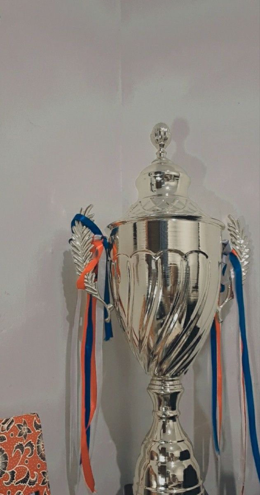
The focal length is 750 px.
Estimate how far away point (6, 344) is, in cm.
104.3
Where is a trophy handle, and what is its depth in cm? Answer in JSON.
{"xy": [86, 255], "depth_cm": 111.4}
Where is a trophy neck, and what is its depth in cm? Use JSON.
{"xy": [165, 396], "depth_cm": 109.6}
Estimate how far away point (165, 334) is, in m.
1.062
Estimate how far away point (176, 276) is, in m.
1.056
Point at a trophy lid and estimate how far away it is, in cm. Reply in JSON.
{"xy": [163, 187], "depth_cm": 112.1}
